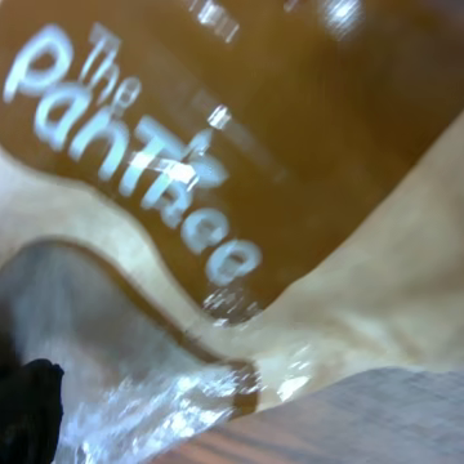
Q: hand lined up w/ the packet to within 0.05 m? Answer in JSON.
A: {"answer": true}
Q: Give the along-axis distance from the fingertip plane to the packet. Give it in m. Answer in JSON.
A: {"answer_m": 0.020}
